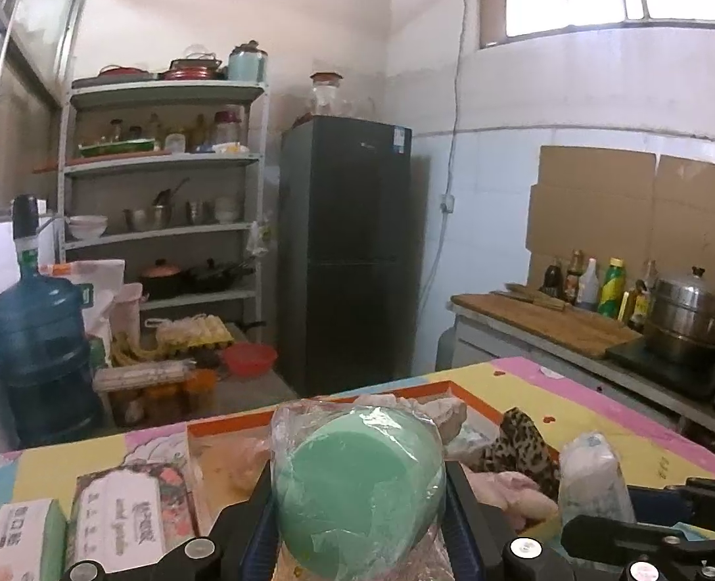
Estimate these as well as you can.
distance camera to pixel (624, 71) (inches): 47.5
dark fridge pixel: (349, 244)
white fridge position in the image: Not in this picture
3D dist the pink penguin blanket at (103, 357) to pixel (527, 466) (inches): Not in frame
